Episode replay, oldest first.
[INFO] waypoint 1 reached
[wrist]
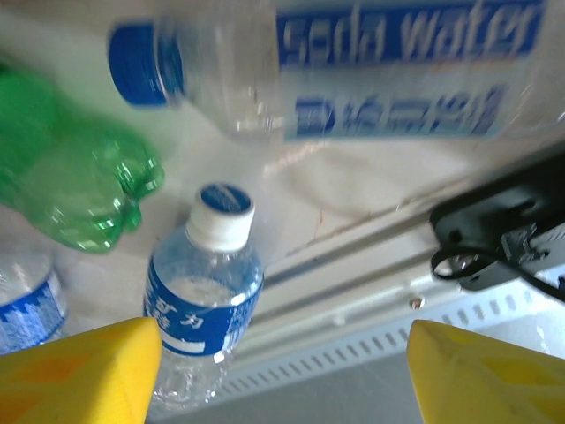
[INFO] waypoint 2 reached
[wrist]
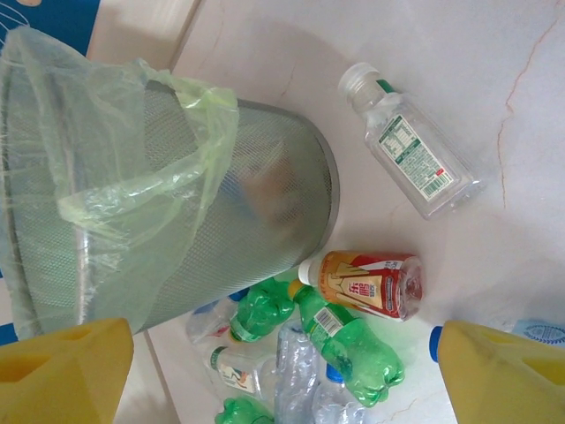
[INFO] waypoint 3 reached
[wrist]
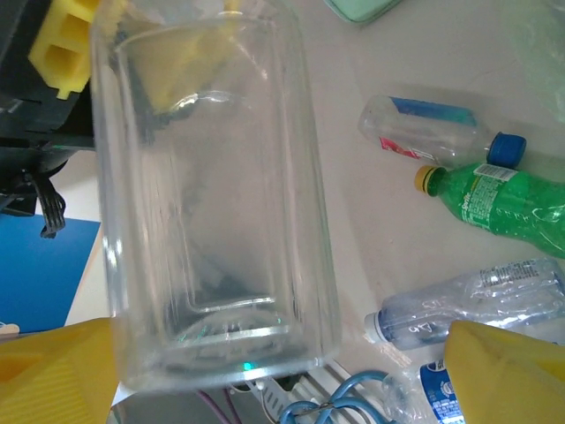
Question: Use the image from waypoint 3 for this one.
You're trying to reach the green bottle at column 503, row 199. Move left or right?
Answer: right

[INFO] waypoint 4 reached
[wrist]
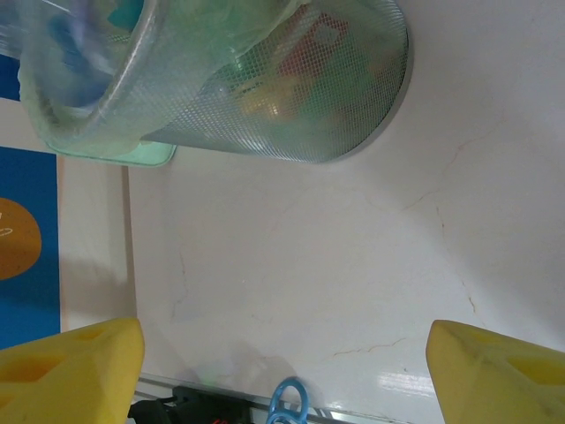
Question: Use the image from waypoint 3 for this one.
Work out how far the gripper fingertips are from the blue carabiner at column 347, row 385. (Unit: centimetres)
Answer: 36

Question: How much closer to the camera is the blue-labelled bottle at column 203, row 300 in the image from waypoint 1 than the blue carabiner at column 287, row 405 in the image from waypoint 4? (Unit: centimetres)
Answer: 29

